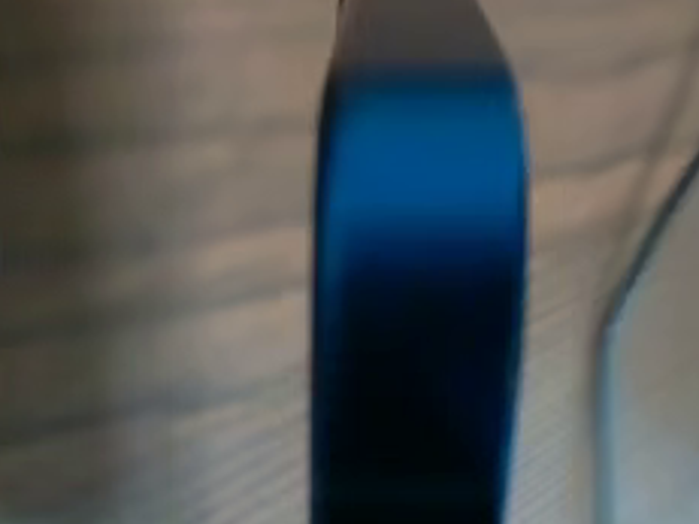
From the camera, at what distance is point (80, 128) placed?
15.3 cm

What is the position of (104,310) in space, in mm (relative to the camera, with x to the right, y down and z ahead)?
(-41, 8, 165)

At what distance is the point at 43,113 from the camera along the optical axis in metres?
0.149

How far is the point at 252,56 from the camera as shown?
0.172m

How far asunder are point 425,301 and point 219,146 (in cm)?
12.4

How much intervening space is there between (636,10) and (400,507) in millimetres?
225

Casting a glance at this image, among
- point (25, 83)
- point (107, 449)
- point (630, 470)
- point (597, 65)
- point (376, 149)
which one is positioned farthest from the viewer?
point (630, 470)

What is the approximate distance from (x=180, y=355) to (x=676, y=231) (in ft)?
0.607

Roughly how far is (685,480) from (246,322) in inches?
9.66

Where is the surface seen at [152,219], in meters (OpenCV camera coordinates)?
(-0.033, -0.007, 0.167)

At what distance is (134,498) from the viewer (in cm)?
18.0

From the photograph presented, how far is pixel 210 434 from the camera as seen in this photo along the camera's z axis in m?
0.189

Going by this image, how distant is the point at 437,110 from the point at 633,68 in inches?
8.77

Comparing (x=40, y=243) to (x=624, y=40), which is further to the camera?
(x=624, y=40)

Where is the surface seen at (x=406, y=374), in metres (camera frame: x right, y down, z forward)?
(0.003, 0.006, 0.054)

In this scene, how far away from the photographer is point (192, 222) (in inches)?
6.80

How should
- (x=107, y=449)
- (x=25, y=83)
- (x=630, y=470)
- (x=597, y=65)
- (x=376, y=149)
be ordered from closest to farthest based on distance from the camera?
(x=376, y=149) → (x=25, y=83) → (x=107, y=449) → (x=597, y=65) → (x=630, y=470)

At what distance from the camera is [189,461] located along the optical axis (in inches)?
7.37

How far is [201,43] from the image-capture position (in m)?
0.165

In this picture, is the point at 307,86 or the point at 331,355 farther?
the point at 307,86

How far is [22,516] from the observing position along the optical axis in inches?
6.48

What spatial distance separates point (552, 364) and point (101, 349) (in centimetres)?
14.7

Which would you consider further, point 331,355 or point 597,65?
point 597,65
